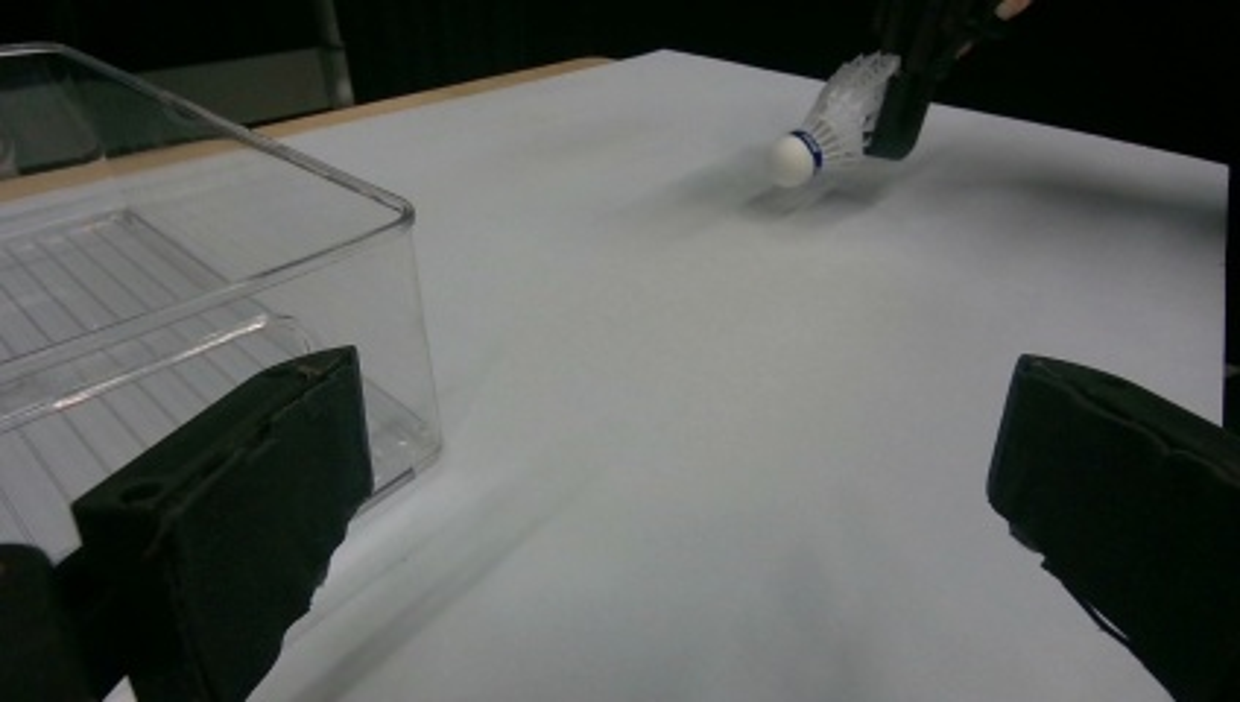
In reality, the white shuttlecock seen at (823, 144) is 3.2cm wide.
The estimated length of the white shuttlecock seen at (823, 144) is 8.5cm.
